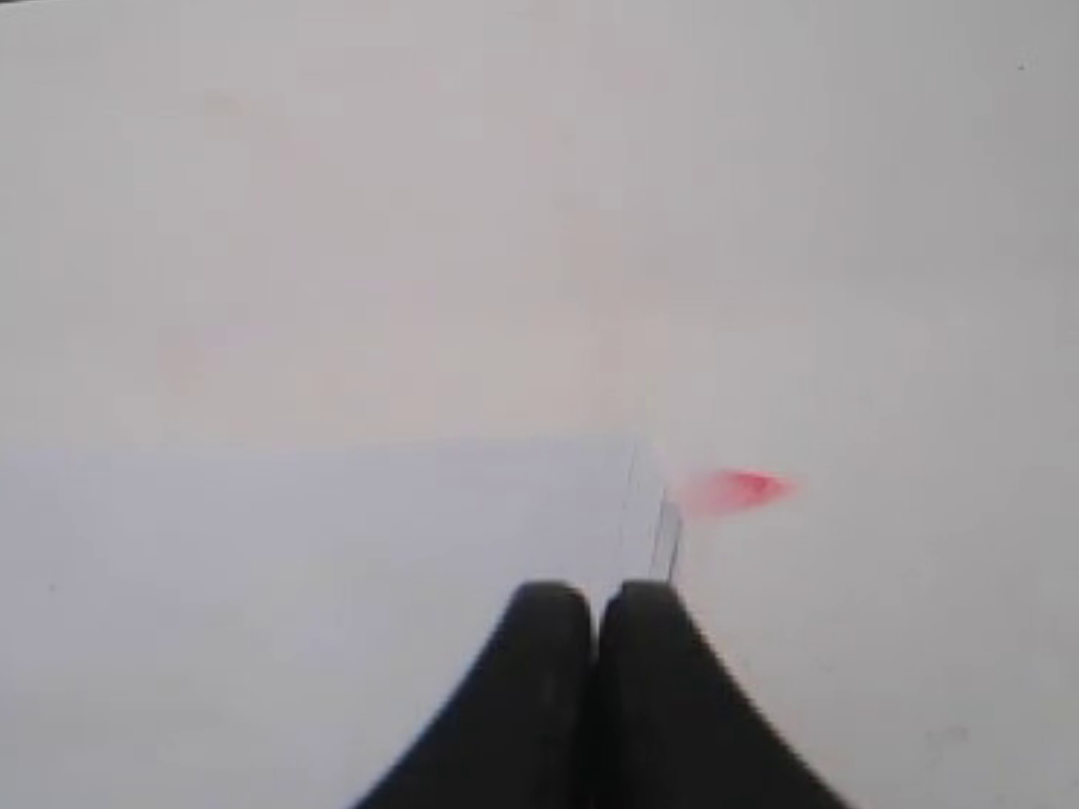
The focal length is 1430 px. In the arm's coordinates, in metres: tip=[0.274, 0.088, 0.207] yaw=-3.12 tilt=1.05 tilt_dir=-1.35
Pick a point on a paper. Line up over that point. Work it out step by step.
Paper: at (167, 682)
Spot straight below the gripper: below the image
Gap right in the image ≈ -0.205 m
Gap up in the image ≈ 0.144 m
Image right, in the arm's axes = (cos(yaw), sin(yaw)) = (cos(-3.12), sin(-3.12)) = (-1.000, -0.022)
Image up, in the arm's axes = (-sin(yaw), cos(yaw)) = (0.022, -1.000)
Move = gap right * image right + gap up * image up = -0.205 * (-1.000, -0.022) + 0.144 * (0.022, -1.000) = (0.208, -0.139) m
New position = tip + move = (0.274, 0.088) + (0.208, -0.139) = (0.482, -0.051) m
Distance to move = sqrt(0.208^2 + (-0.139)^2) = 0.250 m
Lined up before moving (within 0.02 m)? 0.250 >= 0.02, so no
